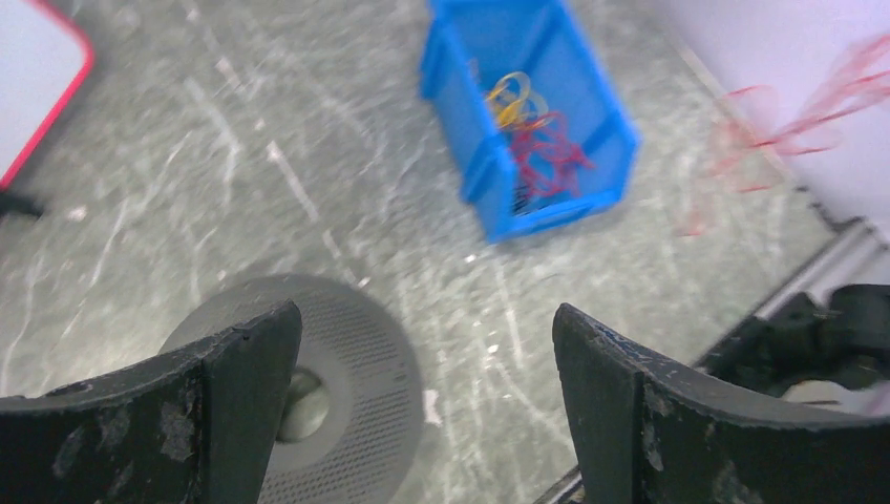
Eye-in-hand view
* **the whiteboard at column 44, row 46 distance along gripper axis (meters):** 0.293
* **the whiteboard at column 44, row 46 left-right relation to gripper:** left
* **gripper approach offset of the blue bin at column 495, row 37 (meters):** 0.430
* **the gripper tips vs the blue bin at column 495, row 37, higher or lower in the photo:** lower
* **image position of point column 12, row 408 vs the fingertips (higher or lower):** lower
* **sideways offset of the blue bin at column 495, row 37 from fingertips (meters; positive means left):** -0.060
